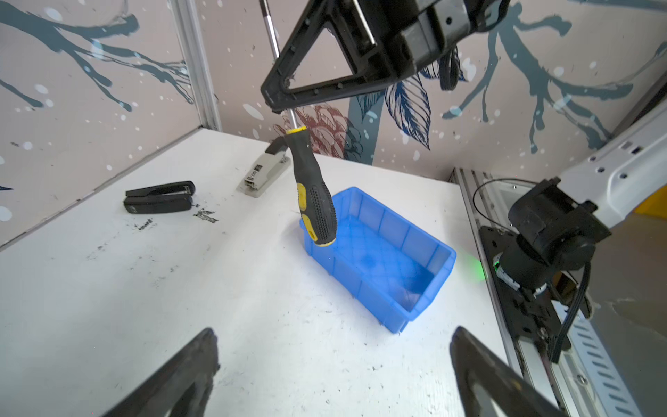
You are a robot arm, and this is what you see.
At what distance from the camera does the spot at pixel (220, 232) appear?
39.5 cm.
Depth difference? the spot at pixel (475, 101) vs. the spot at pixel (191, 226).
13.0 cm.
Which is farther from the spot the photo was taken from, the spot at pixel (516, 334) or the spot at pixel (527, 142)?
The spot at pixel (527, 142).
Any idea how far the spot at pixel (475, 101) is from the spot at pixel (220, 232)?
59.1 cm.
